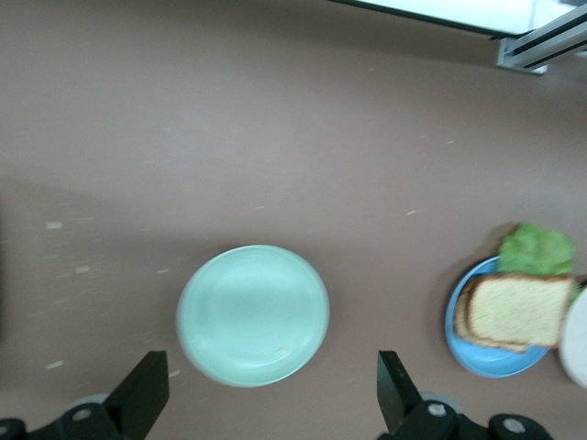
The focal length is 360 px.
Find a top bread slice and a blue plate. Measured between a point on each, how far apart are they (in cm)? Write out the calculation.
Top bread slice: at (515, 307), depth ≈ 51.8 cm
Blue plate: at (253, 307), depth ≈ 50.0 cm
Offset across the image ≈ 38.2 cm
Depth offset = 51.8 − 50.0 = 1.8 cm
Distance = √(offset across the image² + depth offset²) = √(38.2² + 1.8²) = 38.2 cm
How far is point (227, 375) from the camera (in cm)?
49.5
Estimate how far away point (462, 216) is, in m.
0.549
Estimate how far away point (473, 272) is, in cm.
55.8
